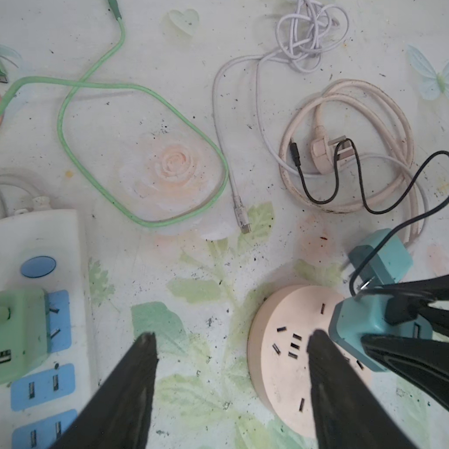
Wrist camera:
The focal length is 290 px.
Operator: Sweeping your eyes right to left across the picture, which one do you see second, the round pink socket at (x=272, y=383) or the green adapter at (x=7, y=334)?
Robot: The green adapter
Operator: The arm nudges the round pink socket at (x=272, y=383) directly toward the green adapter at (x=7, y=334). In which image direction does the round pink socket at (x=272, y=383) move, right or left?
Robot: Left
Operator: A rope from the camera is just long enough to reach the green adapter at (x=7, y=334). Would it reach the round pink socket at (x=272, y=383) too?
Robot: No
